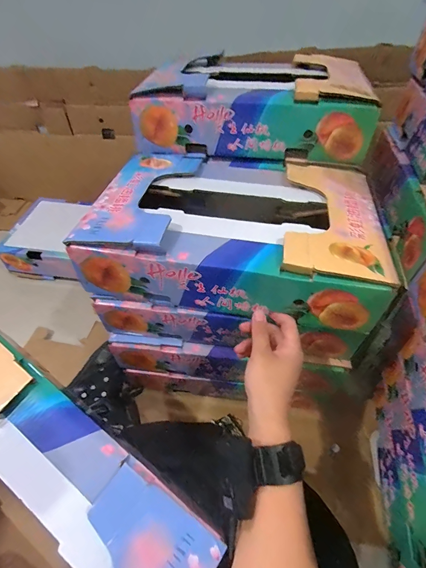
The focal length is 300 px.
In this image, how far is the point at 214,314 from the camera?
43.1 centimetres

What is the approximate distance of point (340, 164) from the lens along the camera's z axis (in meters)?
0.520

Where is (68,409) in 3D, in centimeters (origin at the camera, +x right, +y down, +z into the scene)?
(-16.1, 14.1, 34.0)

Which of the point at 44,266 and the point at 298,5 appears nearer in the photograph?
the point at 298,5

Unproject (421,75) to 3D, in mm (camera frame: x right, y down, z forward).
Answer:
(363, -363, 530)

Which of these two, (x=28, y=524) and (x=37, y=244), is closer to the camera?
(x=28, y=524)

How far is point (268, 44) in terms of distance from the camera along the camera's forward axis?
2.077 feet

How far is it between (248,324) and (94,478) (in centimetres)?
23.8

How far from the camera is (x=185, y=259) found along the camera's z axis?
14.27 inches

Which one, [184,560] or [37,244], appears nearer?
[184,560]

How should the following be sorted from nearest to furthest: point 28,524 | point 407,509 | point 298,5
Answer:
1. point 28,524
2. point 407,509
3. point 298,5

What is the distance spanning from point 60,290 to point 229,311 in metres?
0.639

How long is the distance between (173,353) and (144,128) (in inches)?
15.09

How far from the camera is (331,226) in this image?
0.392 metres

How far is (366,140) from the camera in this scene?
1.589 ft

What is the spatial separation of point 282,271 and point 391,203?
362 millimetres

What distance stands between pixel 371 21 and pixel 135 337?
83.3 centimetres

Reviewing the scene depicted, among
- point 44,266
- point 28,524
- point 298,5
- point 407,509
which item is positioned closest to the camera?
point 28,524

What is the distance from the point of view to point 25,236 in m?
0.838

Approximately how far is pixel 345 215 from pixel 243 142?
0.221 meters

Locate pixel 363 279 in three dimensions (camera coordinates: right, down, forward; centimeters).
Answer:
(16.5, -0.5, 33.5)

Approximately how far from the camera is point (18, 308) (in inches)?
33.96

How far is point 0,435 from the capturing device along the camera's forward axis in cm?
32.0
